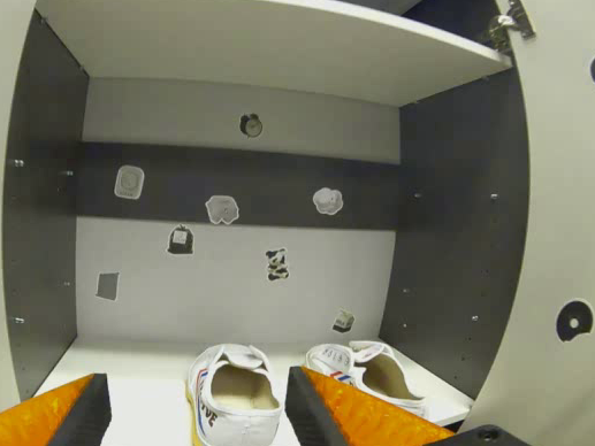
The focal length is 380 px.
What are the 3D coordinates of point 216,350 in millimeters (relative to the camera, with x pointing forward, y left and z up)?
(359, 78, -152)

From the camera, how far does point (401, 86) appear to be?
0.477m

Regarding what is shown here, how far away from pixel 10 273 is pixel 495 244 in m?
0.492

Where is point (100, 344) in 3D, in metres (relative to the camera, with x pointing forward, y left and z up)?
(0.457, 0.276, -0.209)

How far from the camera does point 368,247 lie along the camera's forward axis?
59.9 cm

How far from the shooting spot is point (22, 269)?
26.3cm

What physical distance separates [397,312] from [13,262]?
0.547m

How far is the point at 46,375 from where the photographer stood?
12.46 inches

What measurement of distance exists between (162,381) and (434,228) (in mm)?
426

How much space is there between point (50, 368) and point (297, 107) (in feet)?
1.719

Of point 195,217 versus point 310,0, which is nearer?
point 310,0

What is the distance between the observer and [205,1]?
0.242 m

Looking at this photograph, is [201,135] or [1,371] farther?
[201,135]

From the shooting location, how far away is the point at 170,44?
32.6 centimetres

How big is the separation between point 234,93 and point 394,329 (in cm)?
49.0

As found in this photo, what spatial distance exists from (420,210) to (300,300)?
0.796 feet

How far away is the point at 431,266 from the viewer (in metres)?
0.509

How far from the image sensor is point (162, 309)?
0.508m

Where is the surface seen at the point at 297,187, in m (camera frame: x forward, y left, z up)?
(0.545, -0.001, 0.058)

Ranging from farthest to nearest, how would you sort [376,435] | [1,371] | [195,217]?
[195,217], [1,371], [376,435]

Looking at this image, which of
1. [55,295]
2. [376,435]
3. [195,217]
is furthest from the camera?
[195,217]

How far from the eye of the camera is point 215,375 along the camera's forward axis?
315 mm

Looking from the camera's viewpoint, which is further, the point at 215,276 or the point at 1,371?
the point at 215,276
